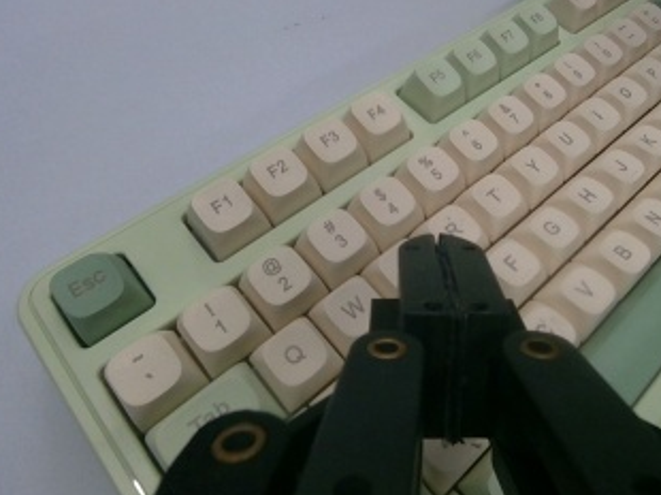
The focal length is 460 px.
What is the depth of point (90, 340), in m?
0.115
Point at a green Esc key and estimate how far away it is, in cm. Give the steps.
Position in the image: (101, 295)
Opposite edges: (77, 261), (120, 325)
Span in the image = sqrt((120 - 77)^2 + (325 - 261)^2) = 77 px
Actual span ≈ 1.9 cm
Depth = focal length * actual span / span in the image = 460 * 1.9 / 77 = 11.4 cm
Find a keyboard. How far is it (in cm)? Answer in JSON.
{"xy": [606, 137], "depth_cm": 16.3}
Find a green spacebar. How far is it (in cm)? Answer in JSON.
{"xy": [632, 346], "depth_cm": 12.3}
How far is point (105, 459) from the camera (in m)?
0.105
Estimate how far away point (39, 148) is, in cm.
18.7
